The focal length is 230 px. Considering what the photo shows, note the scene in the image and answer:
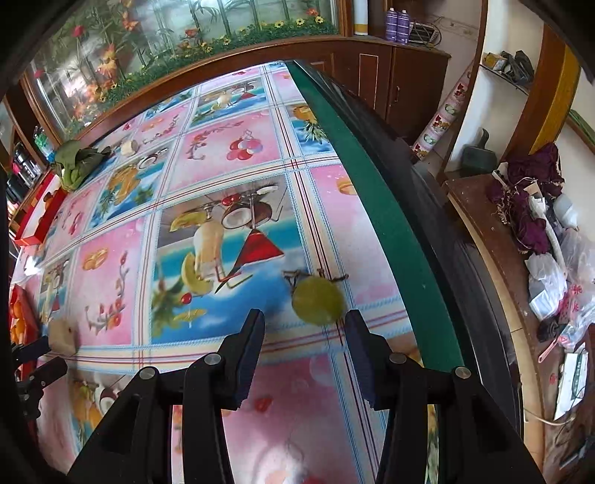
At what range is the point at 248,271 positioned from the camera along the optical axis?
0.490ft

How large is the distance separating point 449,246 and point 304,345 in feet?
0.379

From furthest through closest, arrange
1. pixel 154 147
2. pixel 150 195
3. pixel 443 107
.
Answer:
pixel 443 107, pixel 154 147, pixel 150 195

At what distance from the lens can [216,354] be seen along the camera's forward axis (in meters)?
0.077

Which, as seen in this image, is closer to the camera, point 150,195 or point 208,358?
point 208,358

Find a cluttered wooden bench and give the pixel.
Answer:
(501, 238)

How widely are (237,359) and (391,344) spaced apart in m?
0.086

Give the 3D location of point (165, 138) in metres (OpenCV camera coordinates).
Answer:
(-0.212, -0.180, 0.270)

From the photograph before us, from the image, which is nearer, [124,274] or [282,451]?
[282,451]

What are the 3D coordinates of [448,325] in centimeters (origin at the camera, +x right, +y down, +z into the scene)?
(9.0, 4.3, 11.8)

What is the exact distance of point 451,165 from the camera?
37.05 inches

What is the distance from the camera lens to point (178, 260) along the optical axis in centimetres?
16.0

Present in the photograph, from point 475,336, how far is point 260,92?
409mm

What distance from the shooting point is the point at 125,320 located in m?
0.138

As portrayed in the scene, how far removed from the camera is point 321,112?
245 mm

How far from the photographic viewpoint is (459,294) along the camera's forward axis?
118 millimetres

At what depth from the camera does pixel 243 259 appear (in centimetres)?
15.5

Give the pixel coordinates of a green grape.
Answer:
(316,301)

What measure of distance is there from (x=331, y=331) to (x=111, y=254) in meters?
0.221
